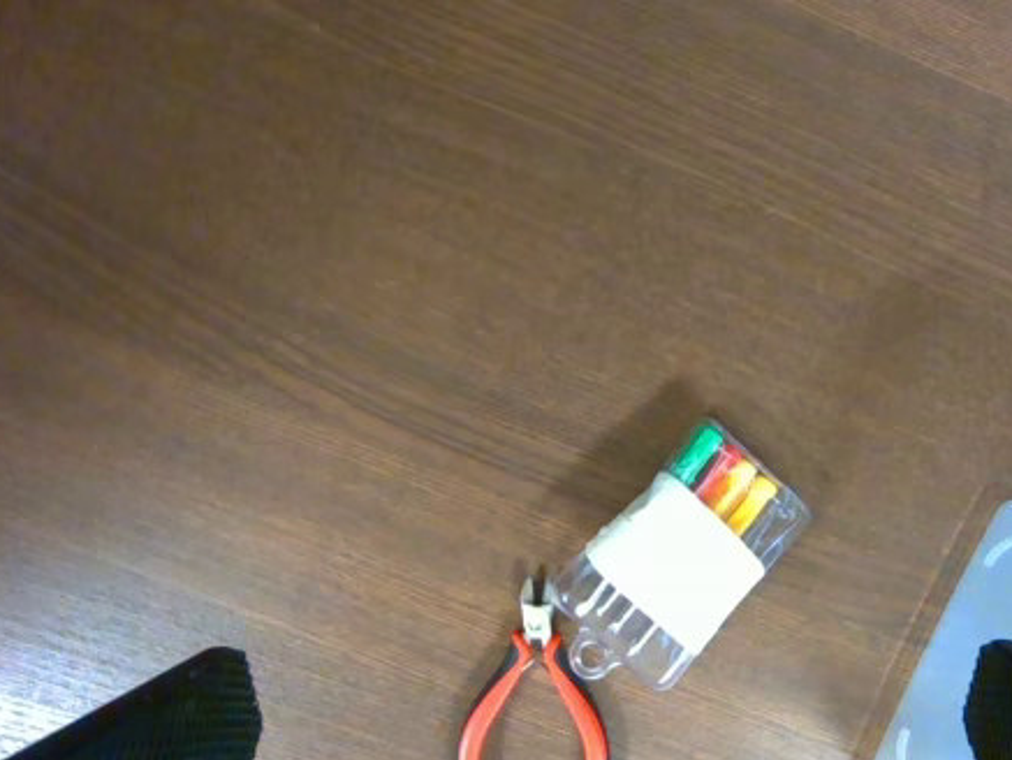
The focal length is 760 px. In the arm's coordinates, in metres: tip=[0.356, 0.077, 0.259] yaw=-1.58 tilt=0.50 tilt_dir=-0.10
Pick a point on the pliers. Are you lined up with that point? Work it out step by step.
Pliers: at (536, 640)
Spot straight below the gripper: (588, 513)
Gap right in the image ≈ -0.023 m
Gap up in the image ≈ -0.059 m
Image right, in the arm's axes = (cos(yaw), sin(yaw)) = (cos(-1.58), sin(-1.58)) = (-0.009, -1.000)
Image up, in the arm's axes = (-sin(yaw), cos(yaw)) = (1.000, -0.009)
Move = gap right · image right + gap up · image up = -0.023 · (-0.009, -1.000) + (-0.059) · (1.000, -0.009) = (-0.059, 0.024) m
New position = tip + move = (0.356, 0.077) + (-0.059, 0.024) = (0.297, 0.101) m
Length of the move = √((-0.059)² + 0.024²) = 0.064 m
Lined up (within 0.02 m)? 0.064 ≥ 0.02, so no
